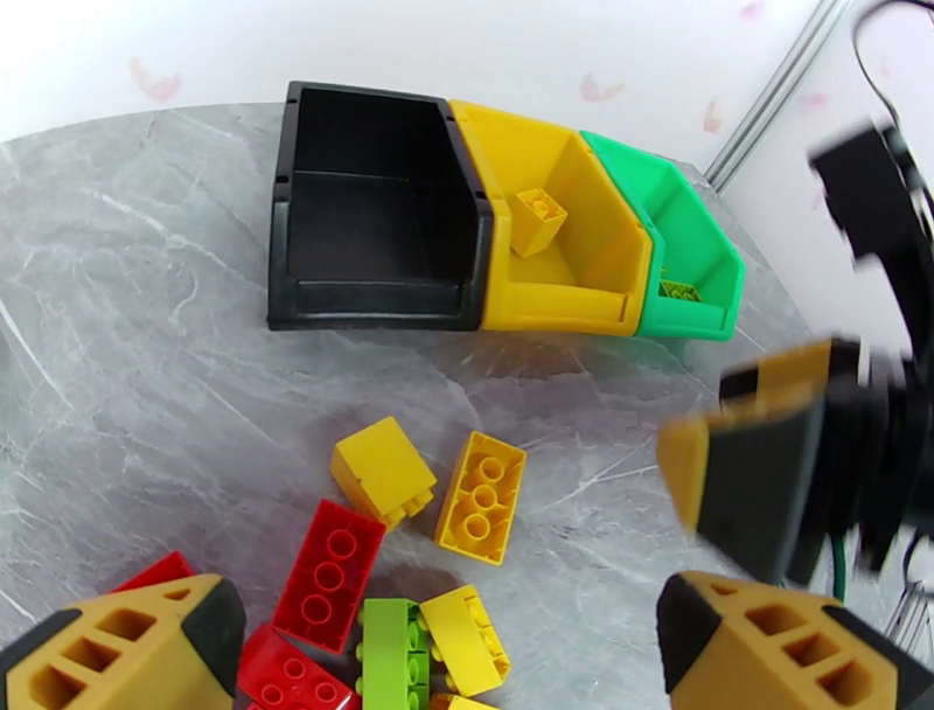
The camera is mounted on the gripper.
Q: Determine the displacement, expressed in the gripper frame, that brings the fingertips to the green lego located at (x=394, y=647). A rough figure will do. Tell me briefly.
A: Head 0.03 m left, 0.09 m down and 0.04 m forward.
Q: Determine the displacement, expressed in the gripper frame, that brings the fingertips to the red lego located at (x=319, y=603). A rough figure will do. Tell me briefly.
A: Head 0.06 m left, 0.09 m down and 0.06 m forward.
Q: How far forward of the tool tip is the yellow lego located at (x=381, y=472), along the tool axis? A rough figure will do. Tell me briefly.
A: Approx. 0.11 m.
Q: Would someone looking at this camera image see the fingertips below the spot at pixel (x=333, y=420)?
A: Yes.
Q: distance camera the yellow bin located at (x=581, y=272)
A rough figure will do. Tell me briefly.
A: Maybe 0.37 m.
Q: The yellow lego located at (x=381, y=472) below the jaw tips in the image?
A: No.
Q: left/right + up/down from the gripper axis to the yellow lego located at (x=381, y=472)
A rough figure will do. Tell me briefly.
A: Move 0.03 m left and 0.06 m down.
